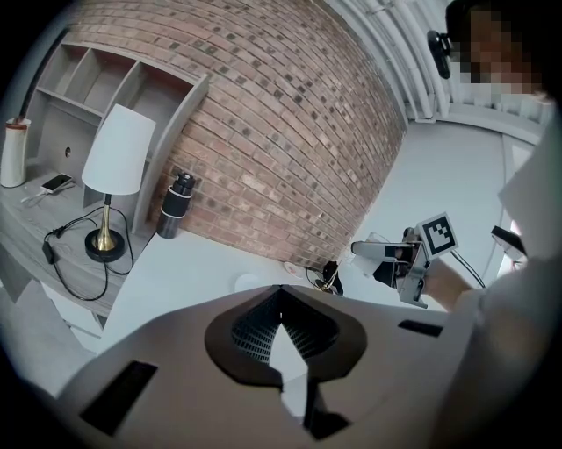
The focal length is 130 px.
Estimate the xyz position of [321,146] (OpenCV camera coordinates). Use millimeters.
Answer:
(234, -414, 654)

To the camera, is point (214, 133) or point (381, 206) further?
point (381, 206)

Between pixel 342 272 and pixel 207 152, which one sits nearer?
pixel 207 152

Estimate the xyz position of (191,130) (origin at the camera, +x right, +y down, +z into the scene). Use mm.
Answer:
(-342, -360, 401)

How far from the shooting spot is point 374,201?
1.077 metres

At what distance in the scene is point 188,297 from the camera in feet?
0.954

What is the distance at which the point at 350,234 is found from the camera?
110.7 centimetres

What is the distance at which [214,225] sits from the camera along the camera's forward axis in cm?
59.8

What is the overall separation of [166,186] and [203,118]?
0.312 metres

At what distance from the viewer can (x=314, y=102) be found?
531 millimetres

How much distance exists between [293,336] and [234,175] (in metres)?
0.585

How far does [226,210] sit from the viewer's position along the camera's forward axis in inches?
23.39

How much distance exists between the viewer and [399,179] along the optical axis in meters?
0.960

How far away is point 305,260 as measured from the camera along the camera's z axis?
97.6 cm

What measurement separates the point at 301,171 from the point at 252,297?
679mm

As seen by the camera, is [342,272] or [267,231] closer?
[267,231]

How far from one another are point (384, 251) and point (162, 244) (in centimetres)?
62.9

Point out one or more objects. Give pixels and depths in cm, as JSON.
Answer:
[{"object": "dish", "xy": [248, 283], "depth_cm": 49.1}]
